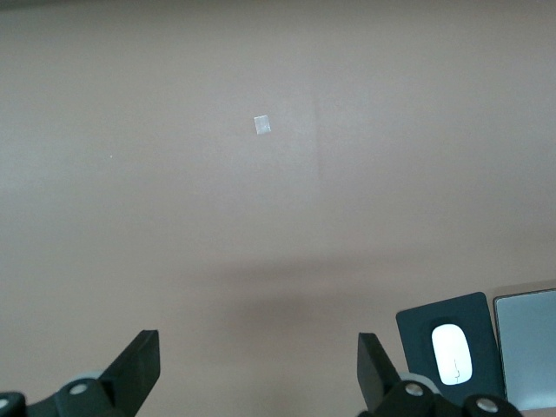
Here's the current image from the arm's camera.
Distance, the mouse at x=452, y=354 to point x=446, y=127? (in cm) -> 39.5 cm
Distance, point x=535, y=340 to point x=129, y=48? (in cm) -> 88.1 cm
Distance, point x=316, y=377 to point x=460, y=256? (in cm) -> 34.1 cm
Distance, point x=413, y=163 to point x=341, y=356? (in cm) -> 37.1 cm
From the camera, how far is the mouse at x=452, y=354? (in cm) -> 58.7 cm
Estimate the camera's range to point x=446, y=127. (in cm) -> 57.1 cm
